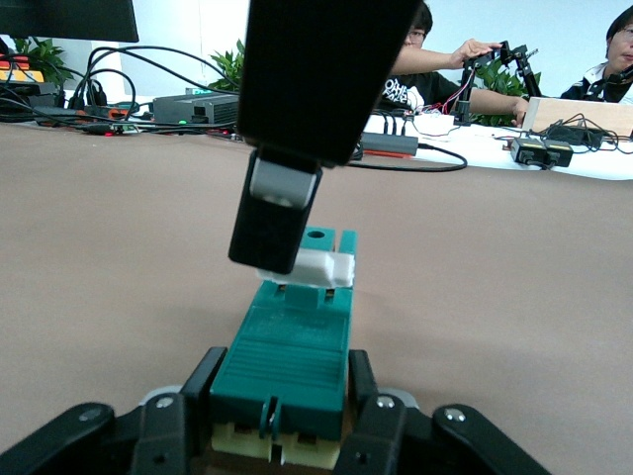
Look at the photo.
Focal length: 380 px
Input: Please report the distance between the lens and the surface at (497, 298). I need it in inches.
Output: I'd estimate 9.5 inches.
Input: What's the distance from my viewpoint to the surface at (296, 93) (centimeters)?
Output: Close to 10.0 centimeters.
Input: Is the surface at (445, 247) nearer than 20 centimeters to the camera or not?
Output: No
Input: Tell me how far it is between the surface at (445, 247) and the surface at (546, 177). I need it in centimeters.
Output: Roughly 34.4 centimeters in a straight line.
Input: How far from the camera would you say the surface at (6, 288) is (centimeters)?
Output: The camera is 21.7 centimeters from the surface at (6, 288).
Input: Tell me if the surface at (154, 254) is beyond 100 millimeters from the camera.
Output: Yes
